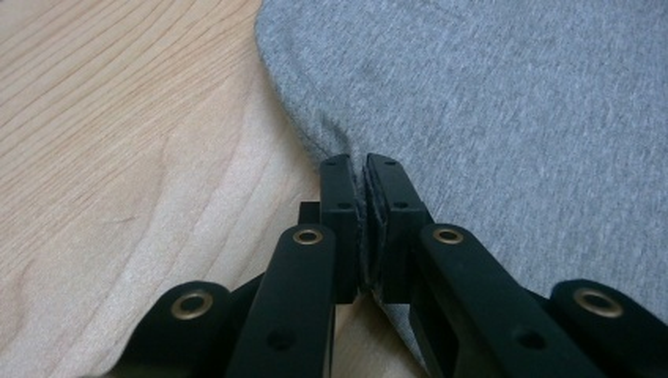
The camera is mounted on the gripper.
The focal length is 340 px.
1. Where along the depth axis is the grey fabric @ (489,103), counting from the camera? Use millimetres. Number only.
118
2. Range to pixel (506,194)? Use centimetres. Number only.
10.3
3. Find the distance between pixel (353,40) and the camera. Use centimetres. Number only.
12.6
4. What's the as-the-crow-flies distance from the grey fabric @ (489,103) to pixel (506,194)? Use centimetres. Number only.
3.5
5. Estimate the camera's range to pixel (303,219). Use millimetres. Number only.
86
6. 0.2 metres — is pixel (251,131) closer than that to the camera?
yes
